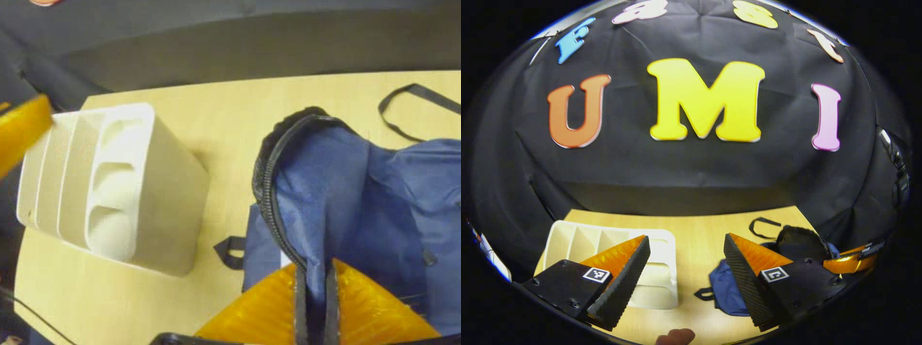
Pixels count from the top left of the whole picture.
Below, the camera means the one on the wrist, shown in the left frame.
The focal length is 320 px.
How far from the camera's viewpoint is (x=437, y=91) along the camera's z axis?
18.84 inches

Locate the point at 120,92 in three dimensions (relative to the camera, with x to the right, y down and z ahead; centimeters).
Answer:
(-33.7, -25.8, 89.0)

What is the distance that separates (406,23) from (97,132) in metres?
0.584

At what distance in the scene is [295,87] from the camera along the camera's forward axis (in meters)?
0.626

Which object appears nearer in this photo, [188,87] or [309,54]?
[309,54]

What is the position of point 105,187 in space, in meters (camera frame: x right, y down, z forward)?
(-0.188, 0.027, 0.449)

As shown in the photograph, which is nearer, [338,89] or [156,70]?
[338,89]

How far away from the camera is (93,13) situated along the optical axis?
0.632m

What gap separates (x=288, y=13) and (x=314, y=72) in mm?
171

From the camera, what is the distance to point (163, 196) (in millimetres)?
449

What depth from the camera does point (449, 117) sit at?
444mm

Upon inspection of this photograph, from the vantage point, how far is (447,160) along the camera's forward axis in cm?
35.9

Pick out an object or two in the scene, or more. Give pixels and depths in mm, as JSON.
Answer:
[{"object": "wooden table", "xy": [241, 112], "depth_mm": 646}, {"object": "blue schoolbag", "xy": [435, 229], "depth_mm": 334}]

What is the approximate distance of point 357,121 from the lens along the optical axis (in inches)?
20.49

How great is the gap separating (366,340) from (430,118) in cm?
51.2

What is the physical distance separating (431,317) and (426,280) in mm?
54

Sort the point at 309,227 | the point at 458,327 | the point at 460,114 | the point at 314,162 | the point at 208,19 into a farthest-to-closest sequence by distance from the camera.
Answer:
the point at 208,19, the point at 460,114, the point at 458,327, the point at 314,162, the point at 309,227

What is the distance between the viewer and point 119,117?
1.528ft
